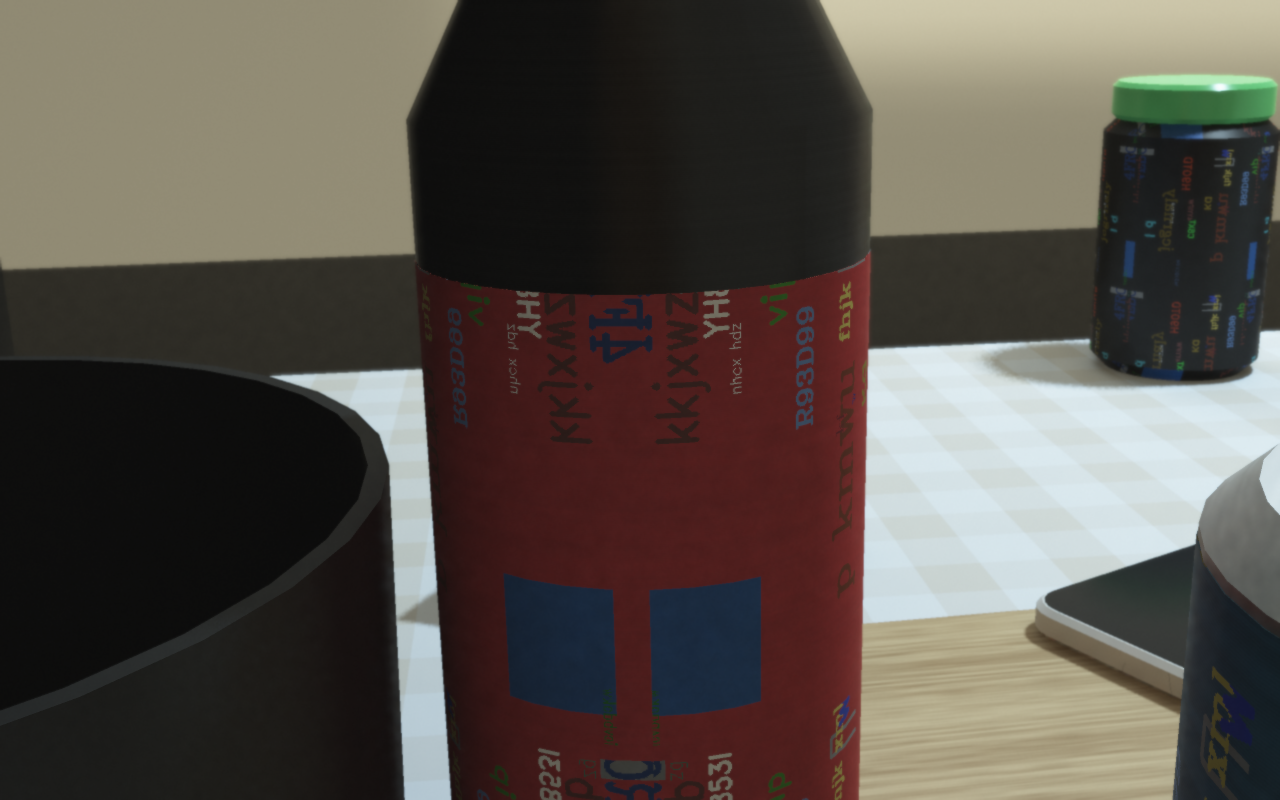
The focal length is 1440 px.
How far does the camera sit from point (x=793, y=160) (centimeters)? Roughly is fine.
18
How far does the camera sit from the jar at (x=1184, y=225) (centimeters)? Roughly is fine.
56
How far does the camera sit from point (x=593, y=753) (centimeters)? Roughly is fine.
20
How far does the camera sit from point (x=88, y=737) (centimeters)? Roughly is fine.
14
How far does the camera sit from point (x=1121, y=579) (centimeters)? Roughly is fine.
37
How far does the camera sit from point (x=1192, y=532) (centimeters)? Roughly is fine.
43
